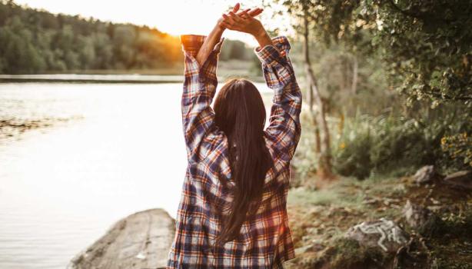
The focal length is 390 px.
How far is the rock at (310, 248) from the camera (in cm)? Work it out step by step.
Endpoints: (295, 250), (324, 246)
Real size ≈ 28.1 cm
Size in pixels = √((324 − 295)² + (250 − 246)²) = 29 px
Depth = focal length × real size / size in pixels = 390 × 28.1 / 29 = 377.9 cm
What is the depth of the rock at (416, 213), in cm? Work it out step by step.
Endpoints: (402, 209), (429, 220)
Real size ≈ 27.7 cm
Size in pixels = √((429 − 402)² + (220 − 209)²) = 29 px
Depth = focal length × real size / size in pixels = 390 × 27.7 / 29 = 372.5 cm
